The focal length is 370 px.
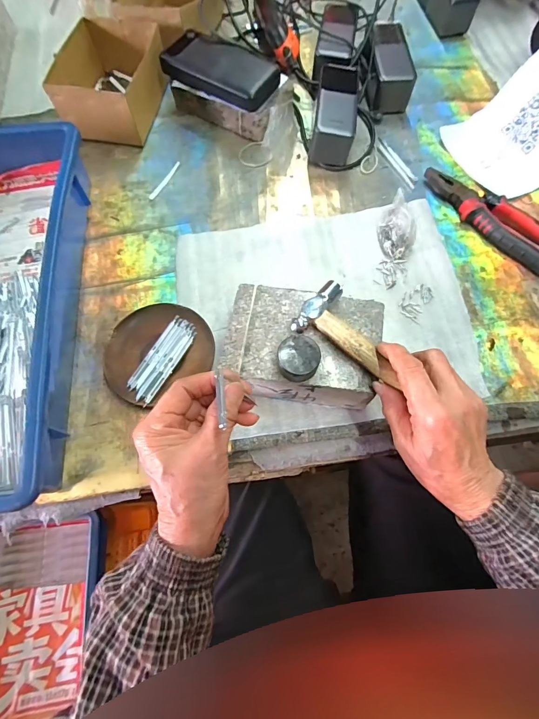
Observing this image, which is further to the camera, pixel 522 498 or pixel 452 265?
pixel 452 265

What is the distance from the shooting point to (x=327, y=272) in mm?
446

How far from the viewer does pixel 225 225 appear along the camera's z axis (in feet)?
1.554

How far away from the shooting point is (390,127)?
545mm

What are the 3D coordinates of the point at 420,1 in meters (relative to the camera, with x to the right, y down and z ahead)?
(0.271, -0.641, 0.656)

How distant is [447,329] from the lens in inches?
16.51

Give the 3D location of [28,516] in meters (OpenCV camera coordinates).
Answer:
(-0.239, 0.156, 0.363)

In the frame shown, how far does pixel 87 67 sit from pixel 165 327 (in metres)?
0.435

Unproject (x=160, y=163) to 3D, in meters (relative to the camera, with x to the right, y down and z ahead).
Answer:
(-0.151, -0.271, 0.507)

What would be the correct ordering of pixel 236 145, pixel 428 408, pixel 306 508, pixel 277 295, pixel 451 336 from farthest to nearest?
pixel 306 508
pixel 236 145
pixel 451 336
pixel 277 295
pixel 428 408

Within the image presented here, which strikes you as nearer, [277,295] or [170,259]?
[277,295]

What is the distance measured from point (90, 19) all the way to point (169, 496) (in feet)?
2.142

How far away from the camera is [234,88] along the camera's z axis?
1.563 feet

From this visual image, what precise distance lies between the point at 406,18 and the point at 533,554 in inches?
32.81

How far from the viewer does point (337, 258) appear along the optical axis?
454 millimetres

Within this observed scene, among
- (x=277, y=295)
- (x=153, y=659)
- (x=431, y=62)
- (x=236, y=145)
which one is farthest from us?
(x=431, y=62)

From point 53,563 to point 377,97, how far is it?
85.7 cm

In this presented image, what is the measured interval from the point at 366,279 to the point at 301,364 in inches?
7.41

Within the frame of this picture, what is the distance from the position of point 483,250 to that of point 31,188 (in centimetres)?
59.4

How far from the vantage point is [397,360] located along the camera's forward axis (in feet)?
0.960

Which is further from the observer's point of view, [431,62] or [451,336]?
[431,62]

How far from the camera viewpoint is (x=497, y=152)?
1.722 ft

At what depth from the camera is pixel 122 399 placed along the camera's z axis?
0.380m
